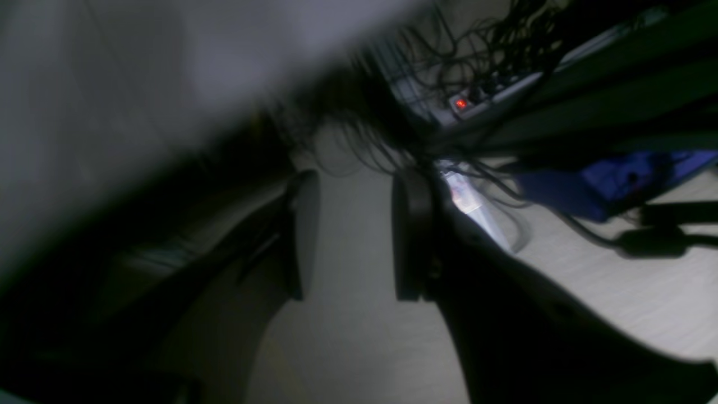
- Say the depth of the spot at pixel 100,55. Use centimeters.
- The camera is 16cm from the spot at pixel 100,55.
